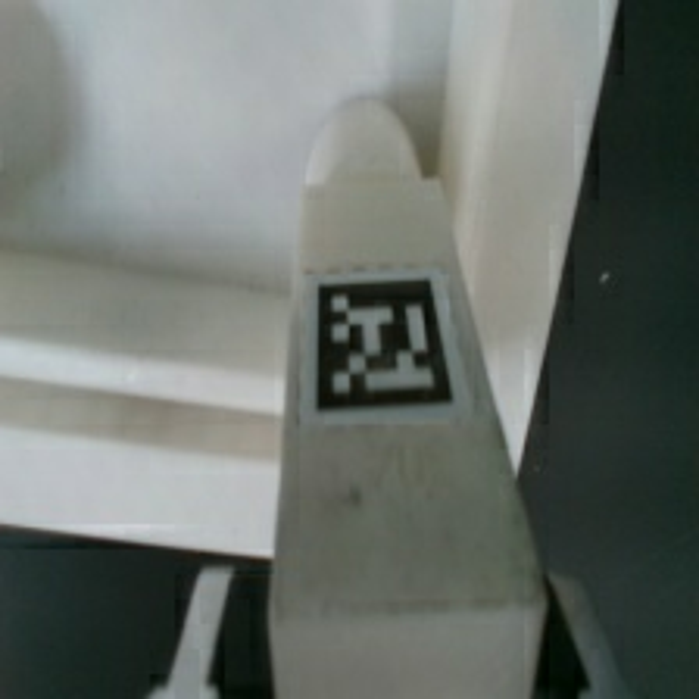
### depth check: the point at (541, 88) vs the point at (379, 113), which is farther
point at (379, 113)

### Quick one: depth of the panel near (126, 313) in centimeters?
13.7

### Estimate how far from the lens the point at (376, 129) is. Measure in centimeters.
12.2

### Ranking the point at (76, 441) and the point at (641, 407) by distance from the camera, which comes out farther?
point at (641, 407)

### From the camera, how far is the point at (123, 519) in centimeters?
13.6

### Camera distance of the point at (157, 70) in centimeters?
12.6

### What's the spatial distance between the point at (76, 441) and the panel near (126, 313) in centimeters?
2.3

